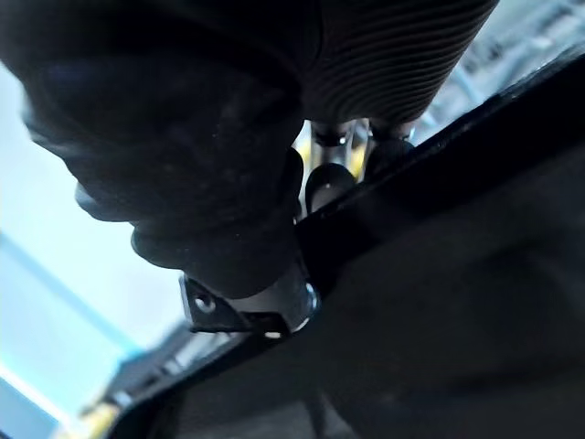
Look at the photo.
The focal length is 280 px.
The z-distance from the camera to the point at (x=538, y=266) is 10cm.
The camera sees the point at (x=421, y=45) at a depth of 7cm.
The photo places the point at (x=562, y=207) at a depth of 10cm.
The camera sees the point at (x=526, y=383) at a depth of 10cm.
